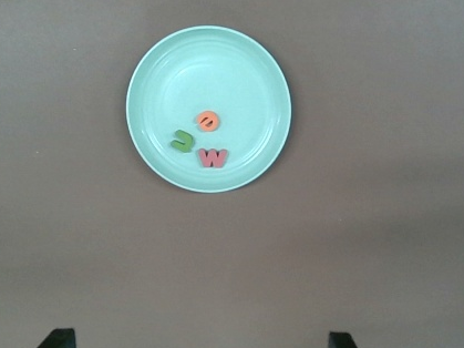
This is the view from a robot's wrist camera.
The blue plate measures 0.197 m across.
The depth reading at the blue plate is 0.524 m.
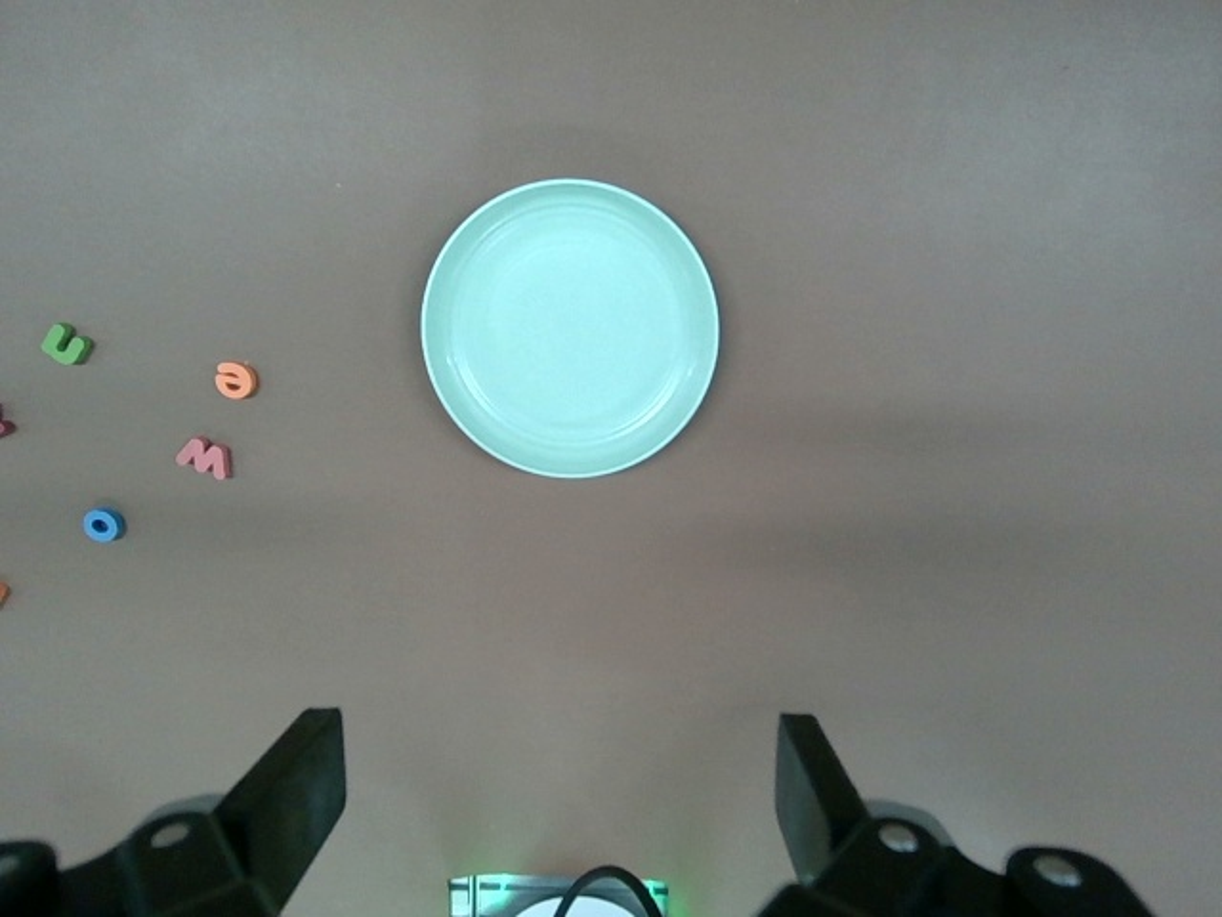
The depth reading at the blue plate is 0.510 m.
